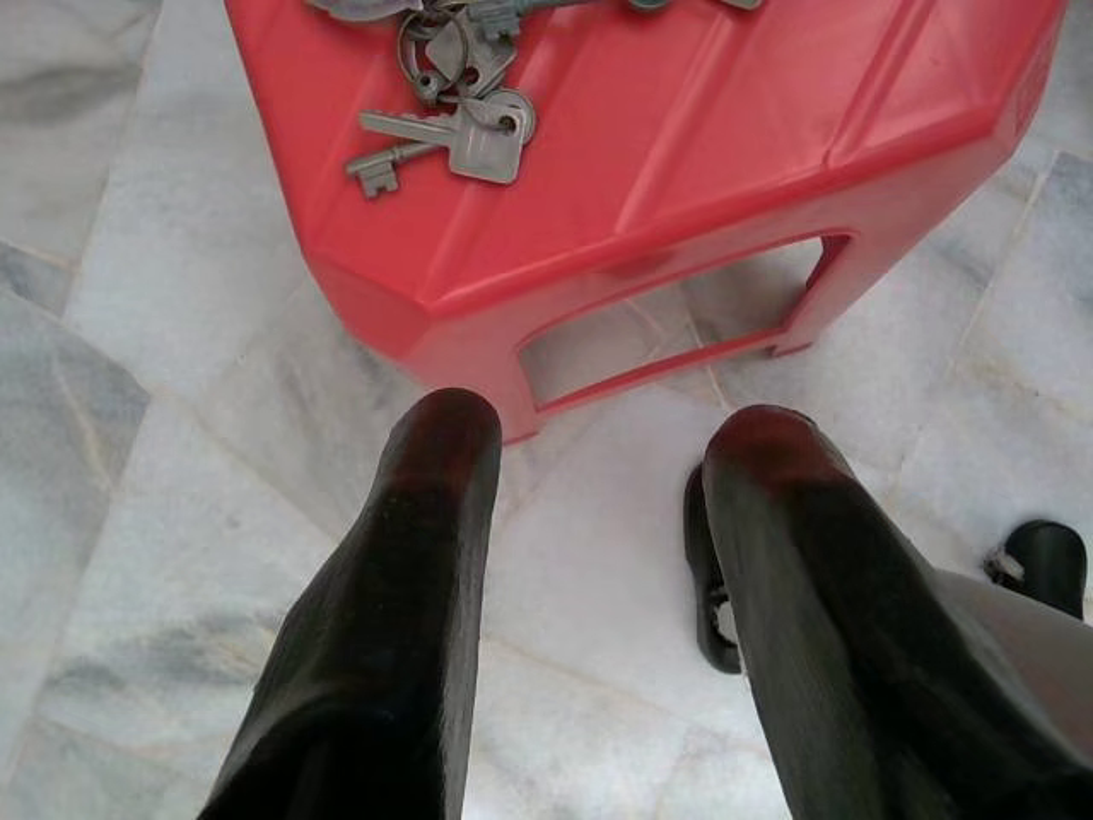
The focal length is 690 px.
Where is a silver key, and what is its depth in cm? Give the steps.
Pixel: (484, 132)
Edge pixels: (365, 114), (522, 148)
Apparent size = sqrt((522 - 365)^2 + (148 - 114)^2) = 161 px
Real size ≈ 5.2 cm
Depth = focal length * real size / apparent size = 690 * 5.2 / 161 = 22.3 cm
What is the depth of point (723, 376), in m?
0.635
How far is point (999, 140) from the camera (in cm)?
22.3
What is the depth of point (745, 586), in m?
0.090
